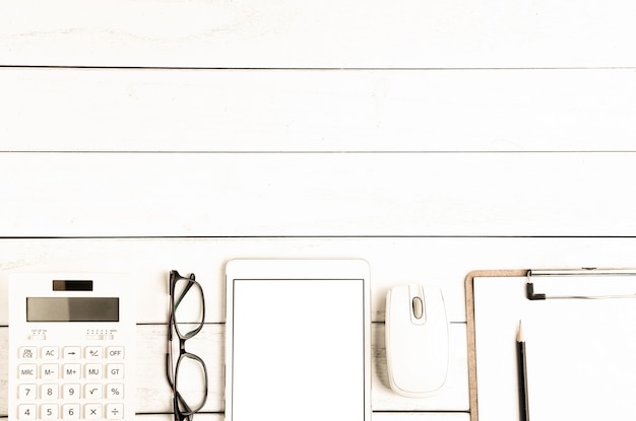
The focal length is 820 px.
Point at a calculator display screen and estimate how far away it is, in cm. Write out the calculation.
Location: (72, 309)
Endpoints: (26, 308), (118, 309)
Size in the image = sqrt((118 - 26)**2 + (309 - 308)**2) = 92 px
Actual size ~ 8.3 cm
Distance = focal length * actual size / size in the image = 820 * 8.3 / 92 = 74.0 cm
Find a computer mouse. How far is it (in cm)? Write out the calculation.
Location: (417, 340)
Endpoints: (415, 284), (419, 397)
Size in the image = sqrt((419 - 415)**2 + (397 - 284)**2) = 113 px
Actual size ~ 10.2 cm
Distance = focal length * actual size / size in the image = 820 * 10.2 / 113 = 74.0 cm
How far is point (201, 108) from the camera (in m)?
0.780
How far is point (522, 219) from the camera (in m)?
0.786
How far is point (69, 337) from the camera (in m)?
0.747
